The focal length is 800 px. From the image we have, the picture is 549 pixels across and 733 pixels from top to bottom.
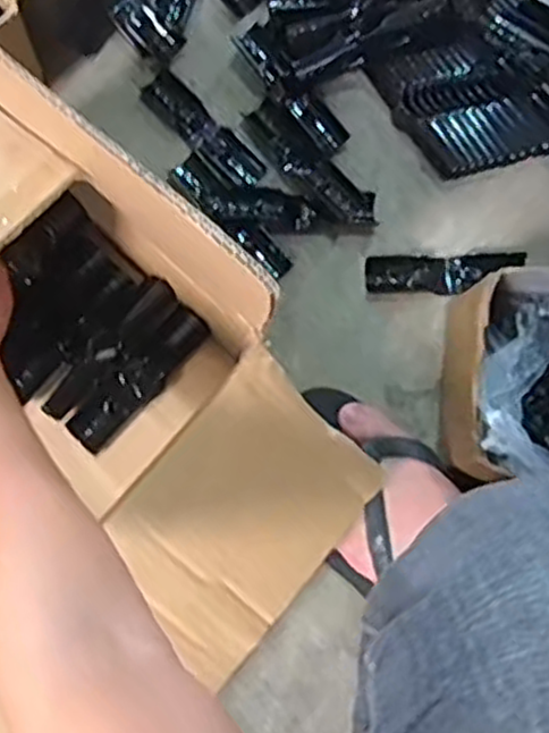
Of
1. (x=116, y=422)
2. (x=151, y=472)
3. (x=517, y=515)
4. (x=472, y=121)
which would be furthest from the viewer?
(x=472, y=121)

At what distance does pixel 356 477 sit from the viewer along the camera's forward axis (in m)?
0.565

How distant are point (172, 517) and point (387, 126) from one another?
0.390m

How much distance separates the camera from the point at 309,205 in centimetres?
66.9

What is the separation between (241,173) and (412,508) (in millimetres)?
299

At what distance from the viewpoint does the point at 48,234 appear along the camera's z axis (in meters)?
0.619

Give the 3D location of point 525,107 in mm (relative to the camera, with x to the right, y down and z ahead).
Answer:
(206, -216, 674)

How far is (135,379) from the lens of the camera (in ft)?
2.024

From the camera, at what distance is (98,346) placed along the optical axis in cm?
61.1

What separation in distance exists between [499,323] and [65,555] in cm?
38.5

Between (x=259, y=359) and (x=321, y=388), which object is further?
(x=321, y=388)

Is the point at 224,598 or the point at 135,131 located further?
the point at 135,131

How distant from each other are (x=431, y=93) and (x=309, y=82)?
102 millimetres

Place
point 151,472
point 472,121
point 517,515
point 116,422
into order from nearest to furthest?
point 517,515, point 151,472, point 116,422, point 472,121

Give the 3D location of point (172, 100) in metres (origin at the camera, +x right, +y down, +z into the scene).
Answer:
(-0.088, -0.232, 0.675)

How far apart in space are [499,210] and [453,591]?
528 mm

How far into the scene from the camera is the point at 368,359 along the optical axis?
2.196 feet

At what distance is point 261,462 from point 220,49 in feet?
1.251

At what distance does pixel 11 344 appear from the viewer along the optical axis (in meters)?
0.598

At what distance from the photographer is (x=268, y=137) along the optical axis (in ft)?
2.206

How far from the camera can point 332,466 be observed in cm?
55.4

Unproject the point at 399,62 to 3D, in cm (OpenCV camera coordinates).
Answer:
(10.4, -25.4, 66.3)

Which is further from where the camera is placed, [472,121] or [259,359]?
[472,121]
